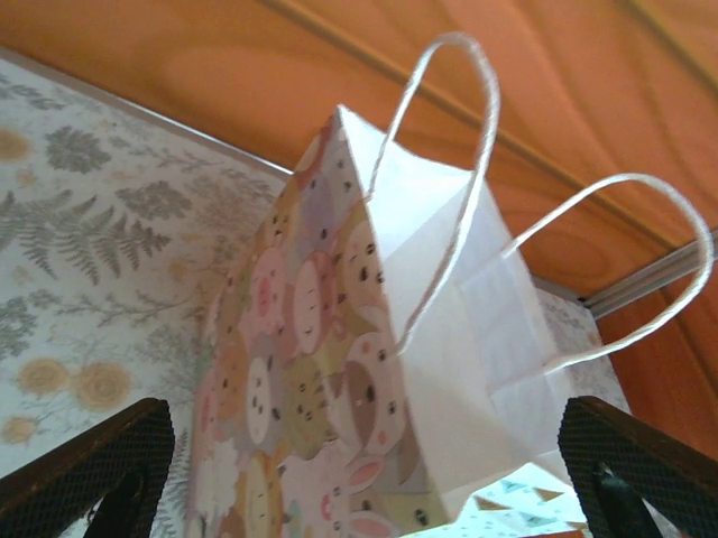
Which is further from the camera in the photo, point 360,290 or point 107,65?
point 107,65

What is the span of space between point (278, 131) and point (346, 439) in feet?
1.610

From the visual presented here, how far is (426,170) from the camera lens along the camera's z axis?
0.271 metres

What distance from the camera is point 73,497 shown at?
0.065 meters

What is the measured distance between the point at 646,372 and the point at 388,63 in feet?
2.406

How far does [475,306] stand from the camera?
279mm

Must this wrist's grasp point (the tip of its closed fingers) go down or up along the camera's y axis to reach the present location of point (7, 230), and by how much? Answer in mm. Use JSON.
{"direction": "up", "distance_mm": 65}

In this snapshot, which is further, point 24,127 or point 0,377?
point 24,127

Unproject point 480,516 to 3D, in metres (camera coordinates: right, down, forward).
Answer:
(0.058, 0.120, 0.210)

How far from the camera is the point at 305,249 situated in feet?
0.796

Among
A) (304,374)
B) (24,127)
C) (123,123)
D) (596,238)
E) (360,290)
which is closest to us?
(360,290)

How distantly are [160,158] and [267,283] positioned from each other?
0.303 meters

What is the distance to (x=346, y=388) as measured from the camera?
18.5 cm

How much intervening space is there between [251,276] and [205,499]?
157 millimetres

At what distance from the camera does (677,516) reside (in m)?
0.062

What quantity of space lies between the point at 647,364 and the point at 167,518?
848 millimetres

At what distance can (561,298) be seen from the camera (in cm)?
87.5

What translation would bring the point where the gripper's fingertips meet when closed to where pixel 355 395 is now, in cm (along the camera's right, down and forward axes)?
(-0.4, 1.9, 8.3)

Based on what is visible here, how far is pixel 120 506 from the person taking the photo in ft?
0.267

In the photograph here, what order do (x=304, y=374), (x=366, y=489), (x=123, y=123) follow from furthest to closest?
(x=123, y=123) → (x=304, y=374) → (x=366, y=489)

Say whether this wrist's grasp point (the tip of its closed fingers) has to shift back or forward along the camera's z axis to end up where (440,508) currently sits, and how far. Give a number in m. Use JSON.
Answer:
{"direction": "forward", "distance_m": 0.041}

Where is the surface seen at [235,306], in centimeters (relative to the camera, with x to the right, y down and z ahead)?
(-9.4, 2.9, 33.2)

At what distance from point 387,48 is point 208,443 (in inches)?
17.83

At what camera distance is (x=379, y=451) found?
0.528ft

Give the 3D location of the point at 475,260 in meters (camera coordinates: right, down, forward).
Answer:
(0.075, -0.005, 0.287)

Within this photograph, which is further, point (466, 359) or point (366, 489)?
point (466, 359)

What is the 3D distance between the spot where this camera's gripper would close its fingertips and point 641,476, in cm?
5.1
